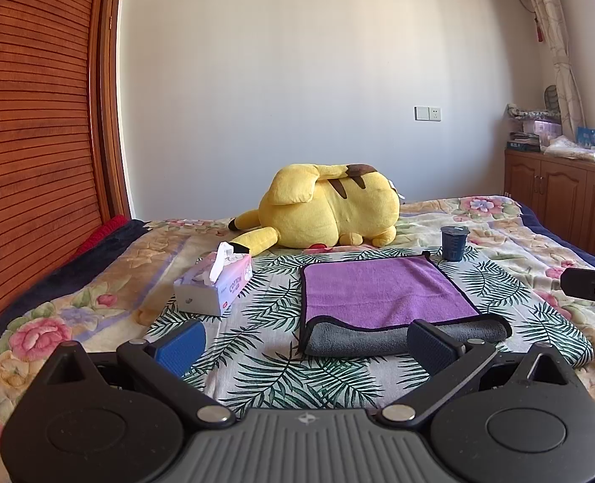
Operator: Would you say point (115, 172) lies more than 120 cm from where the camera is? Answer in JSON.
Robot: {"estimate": true}
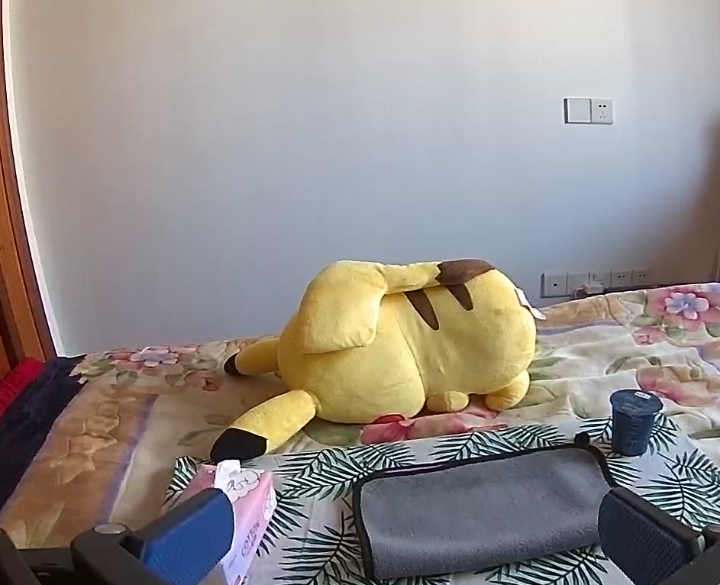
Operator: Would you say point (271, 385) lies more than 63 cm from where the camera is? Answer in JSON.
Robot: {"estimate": true}
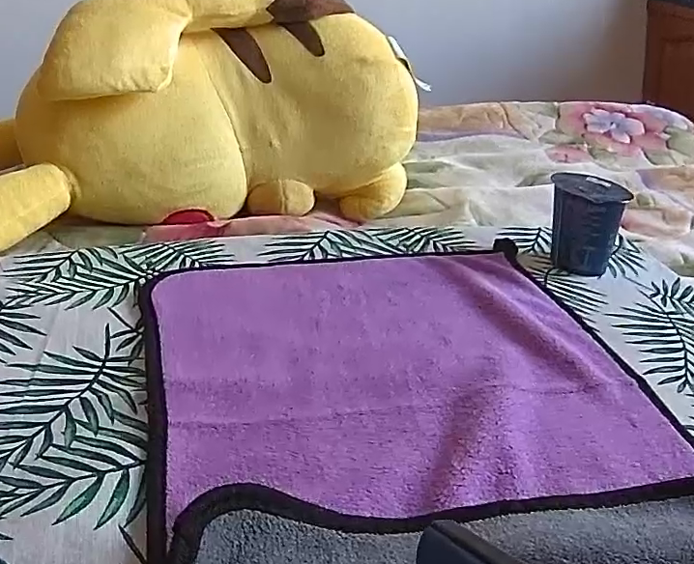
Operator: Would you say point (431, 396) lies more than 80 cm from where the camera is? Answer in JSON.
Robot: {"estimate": false}
